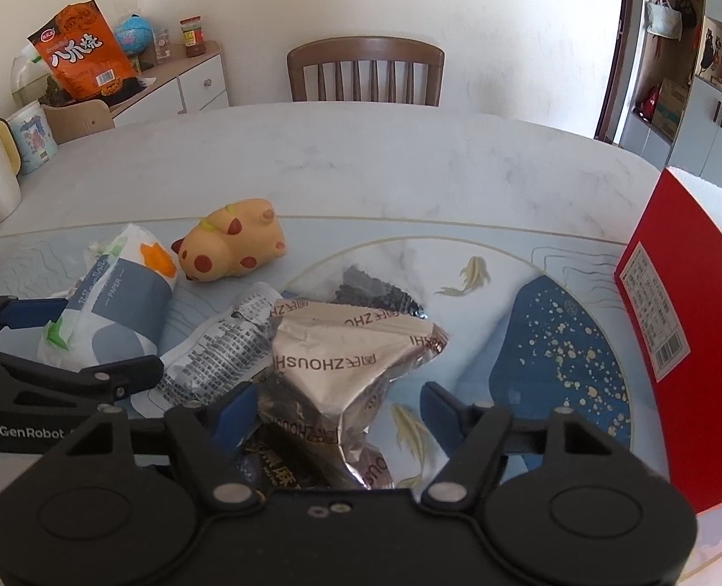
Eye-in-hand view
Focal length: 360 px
estimated depth of the spot at pixel (227, 22)	0.849 meters
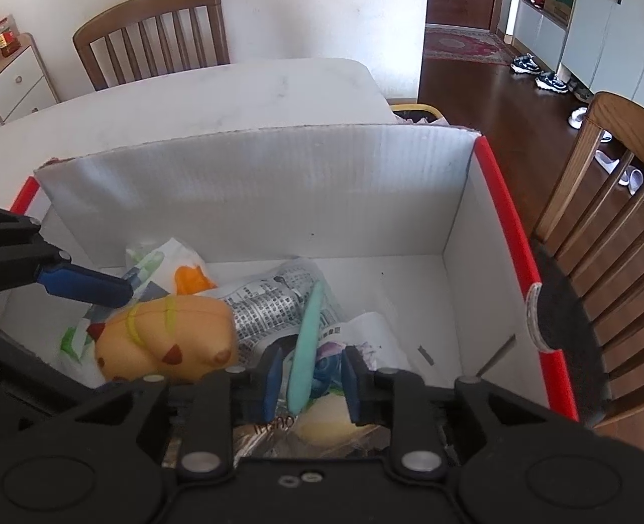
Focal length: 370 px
estimated depth of the spot at pixel (390, 316)	0.237 meters
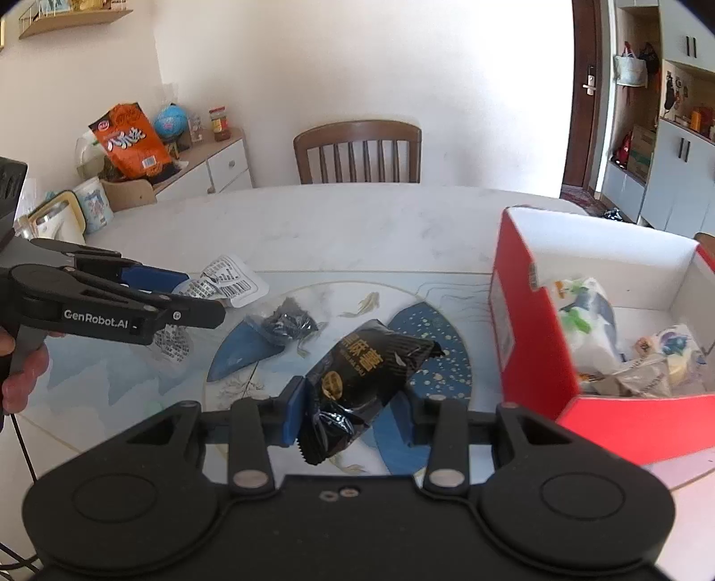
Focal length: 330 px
estimated depth of the spot at pixel (506, 422)	0.075 meters
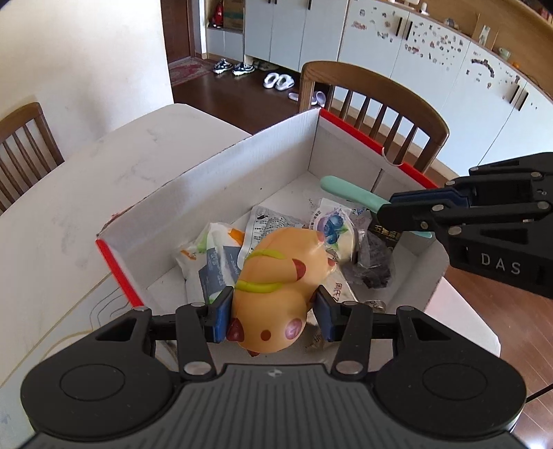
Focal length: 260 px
estimated depth of the spot at pixel (450, 153)	1.420 meters
